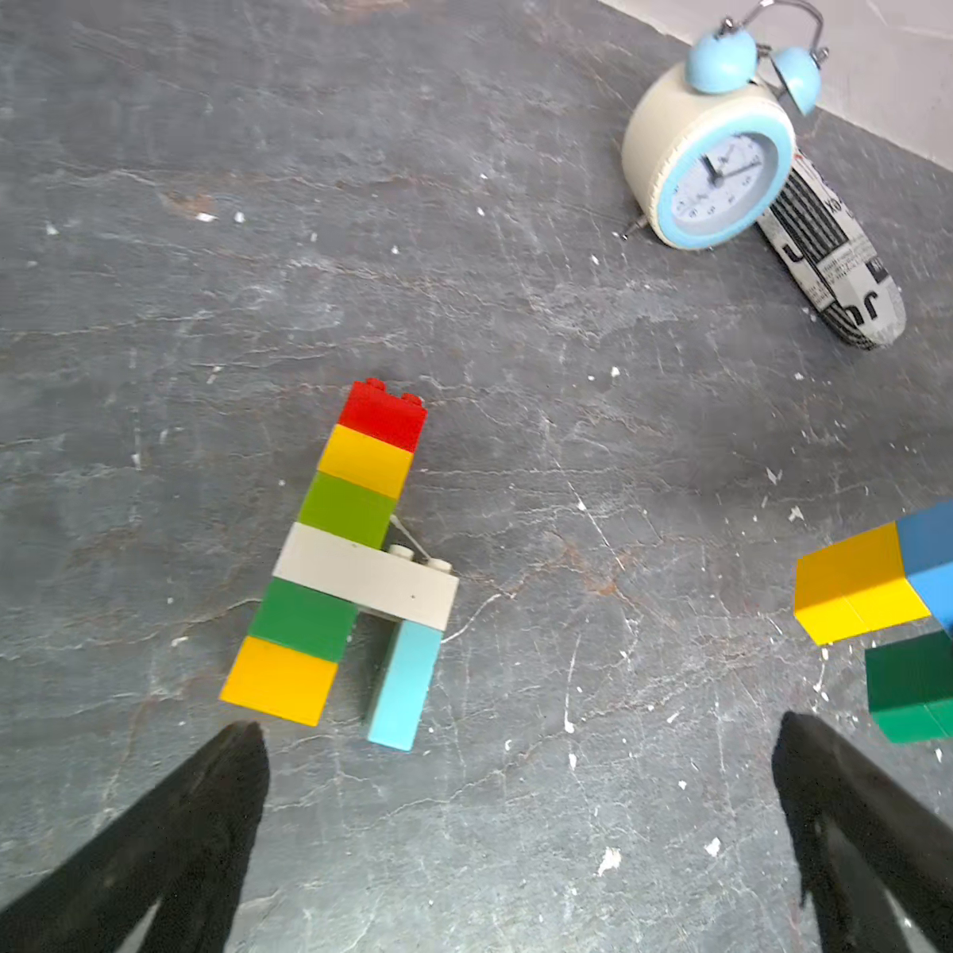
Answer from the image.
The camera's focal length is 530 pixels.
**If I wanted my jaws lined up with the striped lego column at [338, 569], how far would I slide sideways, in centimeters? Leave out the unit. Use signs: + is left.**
6.6

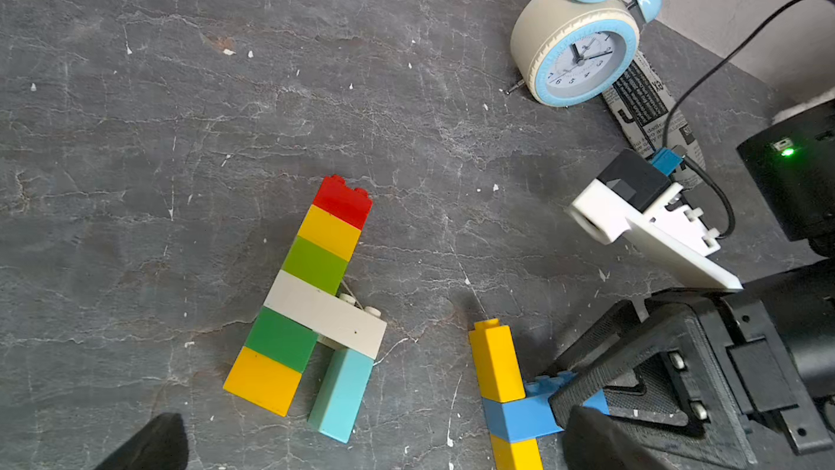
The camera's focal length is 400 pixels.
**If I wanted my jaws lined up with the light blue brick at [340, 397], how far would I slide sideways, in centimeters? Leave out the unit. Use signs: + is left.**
1.8

